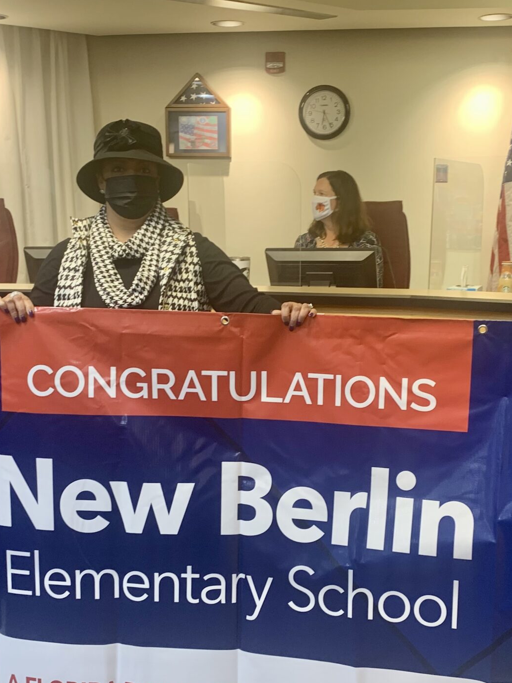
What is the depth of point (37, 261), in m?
4.129
